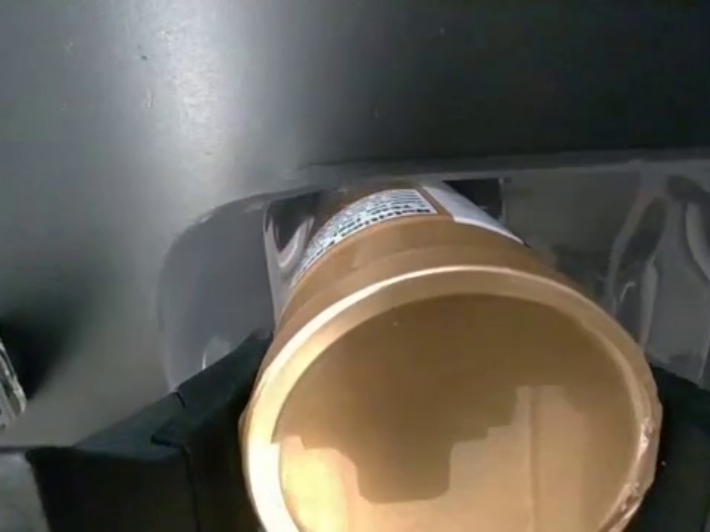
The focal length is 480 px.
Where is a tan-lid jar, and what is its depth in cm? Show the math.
Position in the image: (450, 392)
Endpoints: (265, 356), (644, 356)
Apparent size = 644 − 265 = 379 px
True size ≈ 5.6 cm
Distance from the camera = focal length × true size / apparent size = 480 × 5.6 / 379 = 7.1 cm
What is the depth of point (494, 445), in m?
0.074
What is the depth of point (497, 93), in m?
0.168
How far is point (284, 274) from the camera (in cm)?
18.1
